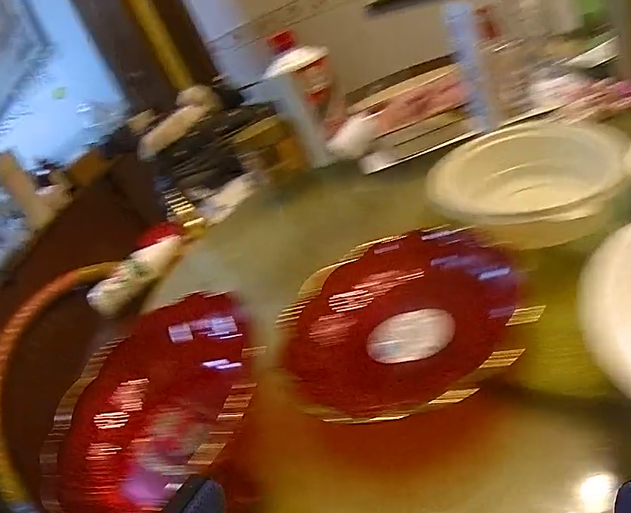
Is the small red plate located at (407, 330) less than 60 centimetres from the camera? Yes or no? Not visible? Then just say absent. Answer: Yes.
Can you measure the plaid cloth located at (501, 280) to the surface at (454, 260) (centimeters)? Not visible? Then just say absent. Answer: absent
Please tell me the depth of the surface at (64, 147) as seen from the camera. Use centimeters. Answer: 138.3
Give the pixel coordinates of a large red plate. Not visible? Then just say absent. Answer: (156, 413)
